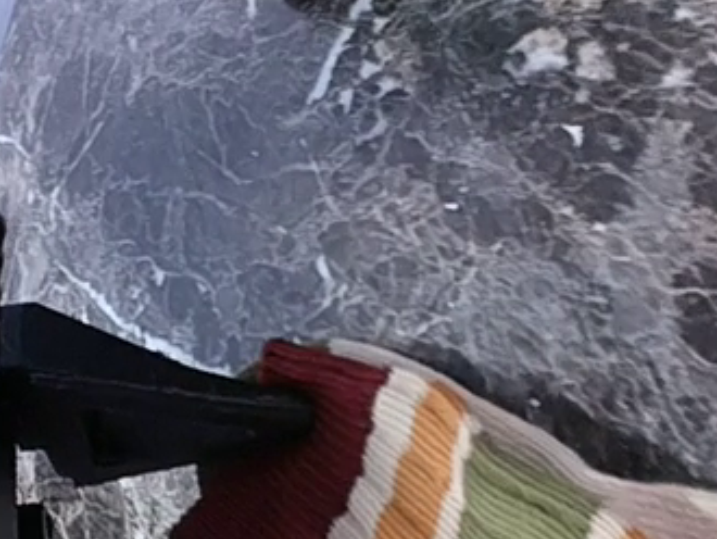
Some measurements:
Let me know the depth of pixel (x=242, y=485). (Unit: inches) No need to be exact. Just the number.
7

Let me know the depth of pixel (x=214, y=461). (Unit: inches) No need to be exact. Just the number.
8

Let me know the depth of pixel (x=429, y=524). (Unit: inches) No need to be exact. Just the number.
6

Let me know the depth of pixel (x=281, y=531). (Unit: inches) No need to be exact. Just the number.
7

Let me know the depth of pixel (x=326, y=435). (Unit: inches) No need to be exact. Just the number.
7

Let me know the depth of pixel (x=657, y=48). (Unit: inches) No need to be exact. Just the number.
5

